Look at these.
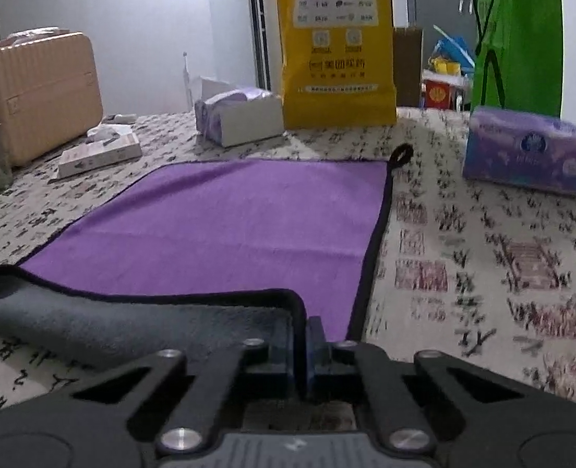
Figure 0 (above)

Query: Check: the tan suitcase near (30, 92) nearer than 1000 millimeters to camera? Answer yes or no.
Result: yes
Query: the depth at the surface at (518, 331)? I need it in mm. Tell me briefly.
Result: The depth of the surface at (518, 331) is 181 millimeters.
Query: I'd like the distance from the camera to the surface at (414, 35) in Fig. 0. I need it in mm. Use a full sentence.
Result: The surface at (414, 35) in Fig. 0 is at a depth of 1080 millimeters.
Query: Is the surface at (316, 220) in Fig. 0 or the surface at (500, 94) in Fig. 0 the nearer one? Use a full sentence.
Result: Of the two, the surface at (316, 220) in Fig. 0 and the surface at (500, 94) in Fig. 0, the one nearest the camera is the surface at (316, 220) in Fig. 0.
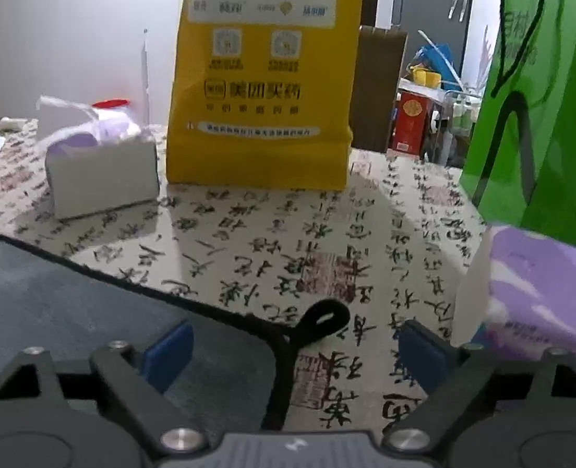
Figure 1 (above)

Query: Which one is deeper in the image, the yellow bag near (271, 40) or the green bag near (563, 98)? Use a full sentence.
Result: Of the two, the green bag near (563, 98) and the yellow bag near (271, 40), the farther is the yellow bag.
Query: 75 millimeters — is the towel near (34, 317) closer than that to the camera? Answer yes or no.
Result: no
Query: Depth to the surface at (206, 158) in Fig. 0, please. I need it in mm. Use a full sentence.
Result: The surface at (206, 158) in Fig. 0 appears at a camera distance of 483 millimeters.
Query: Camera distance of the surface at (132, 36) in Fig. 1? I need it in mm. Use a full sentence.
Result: Looking through the camera, the surface at (132, 36) in Fig. 1 is about 2382 millimeters away.
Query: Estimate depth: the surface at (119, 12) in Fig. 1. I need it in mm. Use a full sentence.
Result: The surface at (119, 12) in Fig. 1 appears at a camera distance of 2305 millimeters.
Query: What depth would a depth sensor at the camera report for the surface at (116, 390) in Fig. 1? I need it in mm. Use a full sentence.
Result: Along the camera's viewing axis, the surface at (116, 390) in Fig. 1 is 69 millimeters out.
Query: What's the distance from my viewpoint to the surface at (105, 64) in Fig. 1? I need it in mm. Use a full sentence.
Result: From where the picture was taken, the surface at (105, 64) in Fig. 1 is about 2525 millimeters away.
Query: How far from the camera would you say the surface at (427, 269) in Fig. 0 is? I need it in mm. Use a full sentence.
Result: The surface at (427, 269) in Fig. 0 has a depth from the camera of 242 millimeters.
